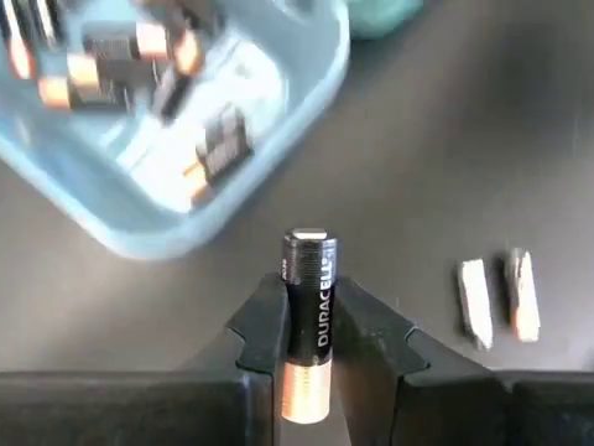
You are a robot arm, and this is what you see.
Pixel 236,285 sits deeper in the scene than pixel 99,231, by nine centimetres.
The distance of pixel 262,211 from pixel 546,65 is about twenty centimetres.
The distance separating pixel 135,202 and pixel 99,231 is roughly six centimetres.
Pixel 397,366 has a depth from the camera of six centimetres.
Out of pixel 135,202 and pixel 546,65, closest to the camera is pixel 135,202.
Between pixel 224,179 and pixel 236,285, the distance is seven centimetres.
